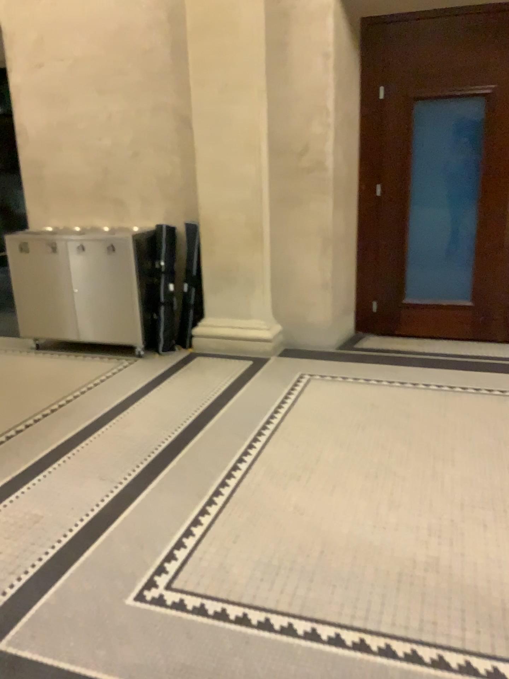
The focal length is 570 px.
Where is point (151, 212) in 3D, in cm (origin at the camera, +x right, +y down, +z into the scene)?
(-90, -105, 499)

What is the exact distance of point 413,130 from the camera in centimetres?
457

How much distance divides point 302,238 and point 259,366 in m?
1.08

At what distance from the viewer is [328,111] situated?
4.34 meters

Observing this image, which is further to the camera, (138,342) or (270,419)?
(138,342)

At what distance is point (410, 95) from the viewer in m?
4.50

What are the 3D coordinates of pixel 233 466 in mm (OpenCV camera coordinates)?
(-103, 691, 2916)

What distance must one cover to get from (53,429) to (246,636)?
6.57ft

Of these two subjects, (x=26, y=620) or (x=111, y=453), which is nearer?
(x=26, y=620)

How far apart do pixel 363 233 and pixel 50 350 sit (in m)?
2.90

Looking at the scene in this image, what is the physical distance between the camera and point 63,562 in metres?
2.22

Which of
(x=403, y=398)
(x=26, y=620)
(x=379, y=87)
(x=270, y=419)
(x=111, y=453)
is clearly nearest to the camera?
(x=26, y=620)

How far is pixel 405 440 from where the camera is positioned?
10.3ft

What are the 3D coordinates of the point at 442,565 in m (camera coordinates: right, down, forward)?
(0.72, 0.88, 2.15)

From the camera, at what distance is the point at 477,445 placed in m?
3.05

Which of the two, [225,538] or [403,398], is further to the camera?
[403,398]

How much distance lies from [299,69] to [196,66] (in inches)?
30.6

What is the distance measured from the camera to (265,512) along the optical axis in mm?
2518

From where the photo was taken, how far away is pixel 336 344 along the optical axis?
4805mm

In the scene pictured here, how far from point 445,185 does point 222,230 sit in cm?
185

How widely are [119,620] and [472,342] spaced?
373 centimetres

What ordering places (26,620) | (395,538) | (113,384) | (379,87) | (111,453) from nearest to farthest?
1. (26,620)
2. (395,538)
3. (111,453)
4. (113,384)
5. (379,87)

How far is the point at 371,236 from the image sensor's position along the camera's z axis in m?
4.88
